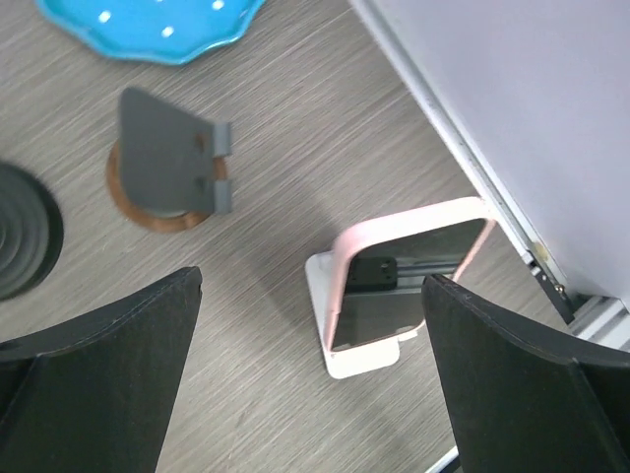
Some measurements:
For the part of the blue dotted plate at pixel [164, 32] to be deleted by the crop, which half of the frame should be trimmed off, right or left?
A. right
B. left
B
For someone being photographed and looking back at this camera, is the blue dotted plate at pixel [164, 32] on their left or right?
A. right
B. left
A
